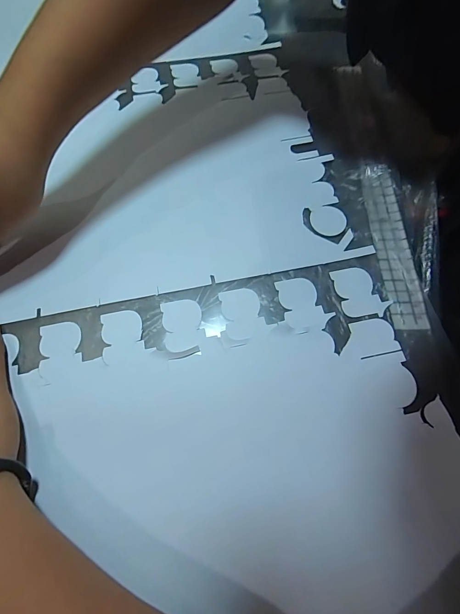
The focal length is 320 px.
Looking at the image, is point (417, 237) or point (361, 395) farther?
point (417, 237)

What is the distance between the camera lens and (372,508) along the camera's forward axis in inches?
8.04

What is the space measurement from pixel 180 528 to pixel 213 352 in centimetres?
11.2

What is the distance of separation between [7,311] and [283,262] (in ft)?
0.742

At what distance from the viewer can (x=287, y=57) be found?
381 mm

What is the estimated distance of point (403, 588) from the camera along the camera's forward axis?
182mm

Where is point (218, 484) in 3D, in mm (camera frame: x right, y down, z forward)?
(-8, 118, 212)

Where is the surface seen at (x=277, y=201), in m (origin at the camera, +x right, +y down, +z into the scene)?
(0.044, -0.098, 0.294)

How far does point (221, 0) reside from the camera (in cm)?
23.2

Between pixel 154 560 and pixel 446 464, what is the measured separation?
0.193 metres

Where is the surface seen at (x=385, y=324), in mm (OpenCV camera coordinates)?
(120, 14, 246)

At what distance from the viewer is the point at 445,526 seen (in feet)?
0.638

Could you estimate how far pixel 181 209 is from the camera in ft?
0.951

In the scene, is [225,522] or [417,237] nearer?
[225,522]

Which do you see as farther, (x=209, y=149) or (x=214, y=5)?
(x=209, y=149)

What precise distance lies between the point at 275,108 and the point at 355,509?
37.1 cm

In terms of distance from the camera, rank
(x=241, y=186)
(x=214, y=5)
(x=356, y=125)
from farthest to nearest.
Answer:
(x=356, y=125) > (x=241, y=186) > (x=214, y=5)

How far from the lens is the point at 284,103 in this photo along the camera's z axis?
34.3cm

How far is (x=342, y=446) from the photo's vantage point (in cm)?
21.9

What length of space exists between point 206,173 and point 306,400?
0.224 meters

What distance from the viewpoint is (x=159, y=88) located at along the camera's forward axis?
13.88 inches

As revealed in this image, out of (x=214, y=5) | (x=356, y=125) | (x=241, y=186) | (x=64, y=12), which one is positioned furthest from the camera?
(x=356, y=125)

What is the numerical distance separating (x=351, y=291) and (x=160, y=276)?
15.7 centimetres
